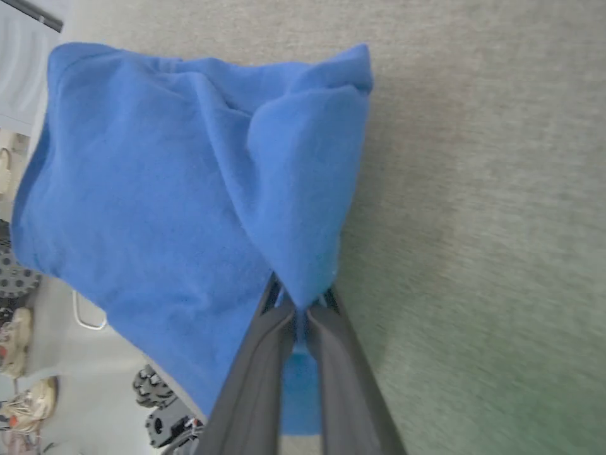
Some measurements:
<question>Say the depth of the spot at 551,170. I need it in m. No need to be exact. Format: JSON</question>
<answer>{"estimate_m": 0.09}</answer>
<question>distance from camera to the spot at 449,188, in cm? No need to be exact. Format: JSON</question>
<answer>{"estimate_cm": 11}</answer>
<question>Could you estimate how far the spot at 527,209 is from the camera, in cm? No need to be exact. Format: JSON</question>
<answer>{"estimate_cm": 9}</answer>
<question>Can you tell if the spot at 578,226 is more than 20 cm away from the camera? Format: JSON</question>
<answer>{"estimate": false}</answer>
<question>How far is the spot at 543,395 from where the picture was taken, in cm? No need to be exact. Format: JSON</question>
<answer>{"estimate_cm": 9}</answer>
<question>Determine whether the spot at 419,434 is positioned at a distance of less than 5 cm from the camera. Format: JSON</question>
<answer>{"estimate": false}</answer>
